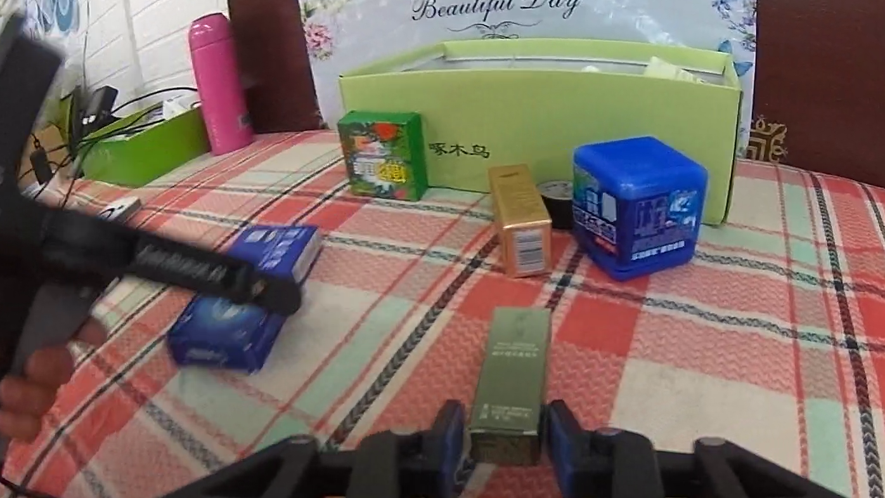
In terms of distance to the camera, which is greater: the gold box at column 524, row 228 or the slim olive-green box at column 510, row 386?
The gold box.

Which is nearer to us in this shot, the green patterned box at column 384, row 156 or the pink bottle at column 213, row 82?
The green patterned box.

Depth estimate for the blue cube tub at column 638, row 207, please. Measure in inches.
8.2in.

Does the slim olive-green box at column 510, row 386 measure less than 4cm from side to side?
Yes.

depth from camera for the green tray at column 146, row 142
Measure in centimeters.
45.8cm.

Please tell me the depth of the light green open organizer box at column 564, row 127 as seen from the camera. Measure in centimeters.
27.0cm.

